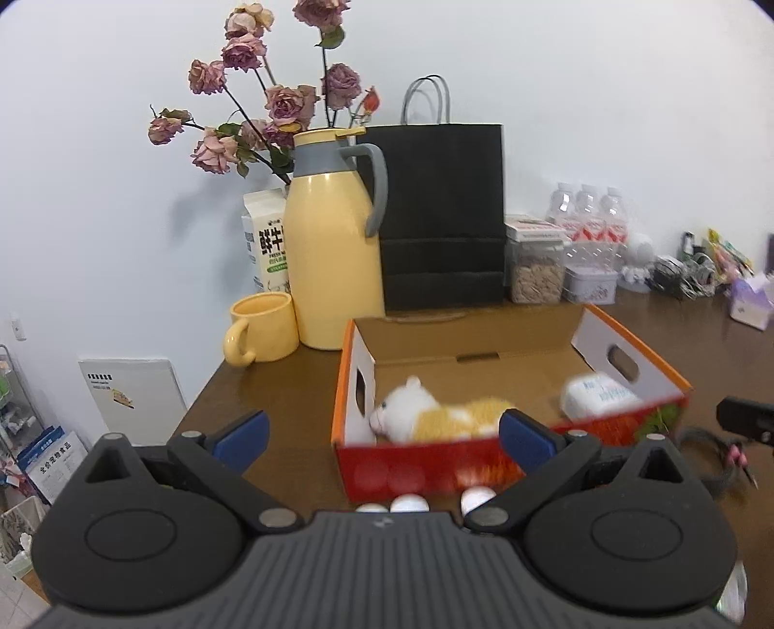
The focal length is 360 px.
Which side of the yellow thermos, left or right in the image, would need padding to protect it from a sideways knock against the white cotton-bud pack?
Answer: right
To slip past the yellow mug without contact, should the gripper travel along the left or right part of the frame?
Answer: right
If the yellow mug and the white cotton-bud pack swapped places, would the yellow mug look bigger to the camera afterward?
Answer: yes
With two side-by-side cameras at this spot, which would have the bigger pixel offset between views: the yellow mug or the white cotton-bud pack?
Answer: the white cotton-bud pack
If my eyes are on the white cotton-bud pack and I'm where the camera is, should I glance right or left to spot the yellow mug?
Answer: left
